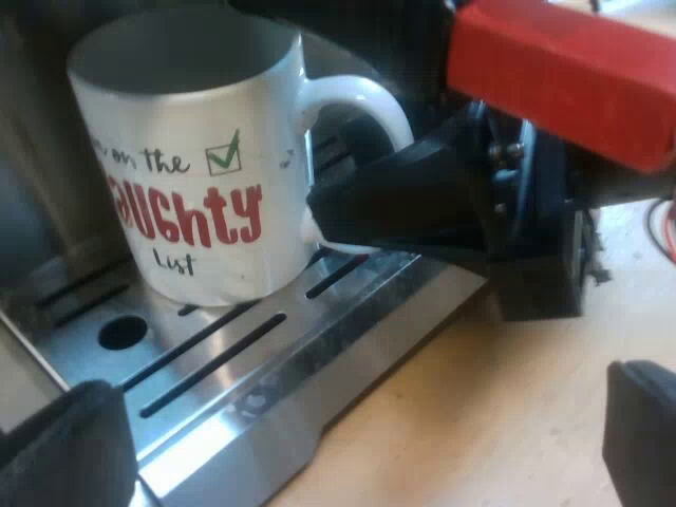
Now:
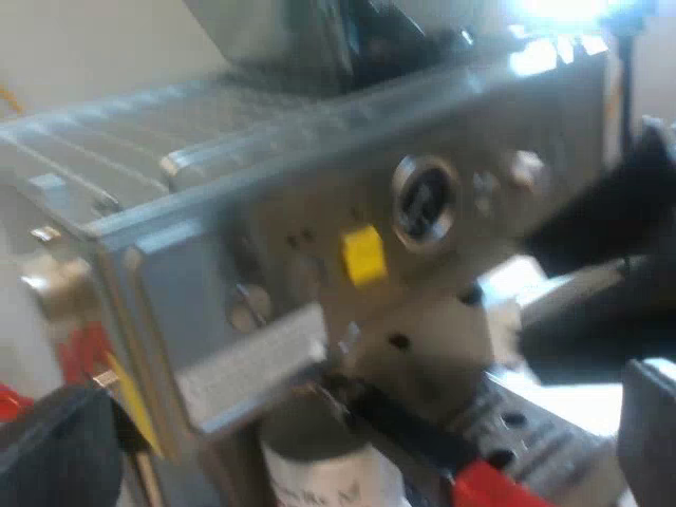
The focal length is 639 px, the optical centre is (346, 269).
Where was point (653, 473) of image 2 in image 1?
on the gripper
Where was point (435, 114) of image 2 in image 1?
out of view
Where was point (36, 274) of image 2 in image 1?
out of view
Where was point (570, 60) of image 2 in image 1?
out of view
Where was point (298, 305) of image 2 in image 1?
out of view
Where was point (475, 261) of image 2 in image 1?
out of view
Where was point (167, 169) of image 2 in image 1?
out of view
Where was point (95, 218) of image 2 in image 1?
out of view
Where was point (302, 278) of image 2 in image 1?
out of view
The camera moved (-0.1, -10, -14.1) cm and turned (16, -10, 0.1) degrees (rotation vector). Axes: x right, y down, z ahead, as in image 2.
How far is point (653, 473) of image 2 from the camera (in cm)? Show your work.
Same point in image 1: it moves with the camera, so can't triangulate
Depth by eye ≈ 10.6 cm
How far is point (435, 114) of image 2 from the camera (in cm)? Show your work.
Same point in image 1: out of view, so can't triangulate
Depth by eye ≈ 30.2 cm
